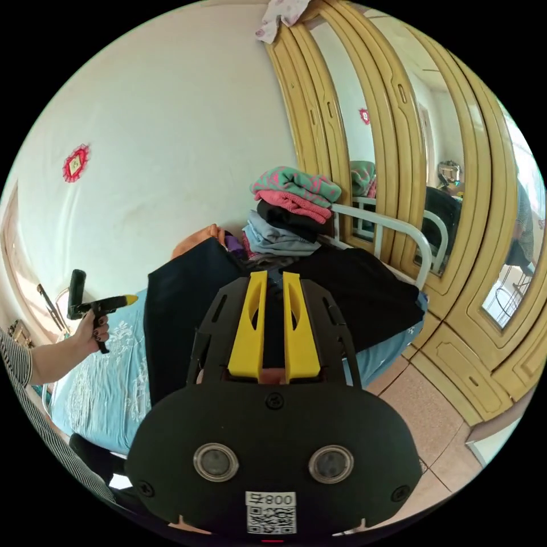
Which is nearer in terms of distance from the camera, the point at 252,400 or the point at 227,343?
the point at 252,400

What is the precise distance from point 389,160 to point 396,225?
0.252m

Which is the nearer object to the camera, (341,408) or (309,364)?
(341,408)

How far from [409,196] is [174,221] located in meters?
1.280

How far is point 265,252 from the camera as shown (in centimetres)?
73.9

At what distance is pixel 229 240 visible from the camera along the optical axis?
925mm

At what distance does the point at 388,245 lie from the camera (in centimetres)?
60.5

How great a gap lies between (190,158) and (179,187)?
0.202 m

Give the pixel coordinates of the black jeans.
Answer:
[353, 296]

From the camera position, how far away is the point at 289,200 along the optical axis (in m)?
0.623

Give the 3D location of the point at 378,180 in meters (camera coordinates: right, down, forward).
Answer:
(0.413, -0.391, 0.490)

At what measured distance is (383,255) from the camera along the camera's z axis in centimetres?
64.5

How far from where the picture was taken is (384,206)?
535mm

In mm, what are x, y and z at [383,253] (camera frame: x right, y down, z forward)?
(503, -114, 640)

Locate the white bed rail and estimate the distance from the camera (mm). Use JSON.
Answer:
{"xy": [394, 221], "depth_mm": 505}

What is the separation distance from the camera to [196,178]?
825 millimetres

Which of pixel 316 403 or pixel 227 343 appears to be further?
pixel 227 343

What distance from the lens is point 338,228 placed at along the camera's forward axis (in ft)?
2.525

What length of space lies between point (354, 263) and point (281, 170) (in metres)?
0.482

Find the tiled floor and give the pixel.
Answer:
[421,410]
